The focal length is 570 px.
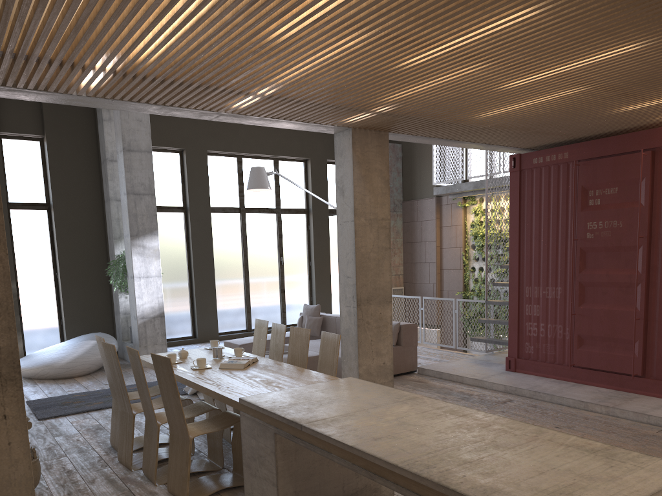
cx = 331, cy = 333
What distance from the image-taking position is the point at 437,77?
4.45 metres

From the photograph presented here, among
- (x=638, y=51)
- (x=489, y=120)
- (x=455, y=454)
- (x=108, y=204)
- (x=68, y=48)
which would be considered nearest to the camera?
(x=455, y=454)

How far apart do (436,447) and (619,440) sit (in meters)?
3.56

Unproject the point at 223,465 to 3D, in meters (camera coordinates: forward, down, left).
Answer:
(5.18, 1.21, 0.98)

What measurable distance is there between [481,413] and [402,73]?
2651mm

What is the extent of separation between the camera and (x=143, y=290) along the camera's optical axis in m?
10.1

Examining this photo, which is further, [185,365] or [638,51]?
[185,365]

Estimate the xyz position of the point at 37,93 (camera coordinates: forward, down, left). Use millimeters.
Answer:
(4482, -1899, 2318)

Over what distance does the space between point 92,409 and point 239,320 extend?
6460mm

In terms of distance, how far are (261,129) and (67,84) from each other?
30.8 ft

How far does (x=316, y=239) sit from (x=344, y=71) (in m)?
10.2

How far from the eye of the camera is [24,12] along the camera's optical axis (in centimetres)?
304

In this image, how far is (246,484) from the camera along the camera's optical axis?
4.12m

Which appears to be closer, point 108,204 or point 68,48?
point 68,48

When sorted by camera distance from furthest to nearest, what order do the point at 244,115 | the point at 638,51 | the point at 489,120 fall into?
the point at 489,120, the point at 244,115, the point at 638,51

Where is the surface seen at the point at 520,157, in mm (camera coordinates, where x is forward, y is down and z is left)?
(7829, -2425, -2611)

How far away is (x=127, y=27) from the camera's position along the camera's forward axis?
3.36 meters

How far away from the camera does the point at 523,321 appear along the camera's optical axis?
8.13 metres

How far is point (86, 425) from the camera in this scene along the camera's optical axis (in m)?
6.73

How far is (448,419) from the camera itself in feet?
11.1

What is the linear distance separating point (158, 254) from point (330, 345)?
5969mm

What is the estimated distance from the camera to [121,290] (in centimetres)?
1043

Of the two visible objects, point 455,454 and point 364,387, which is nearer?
point 455,454
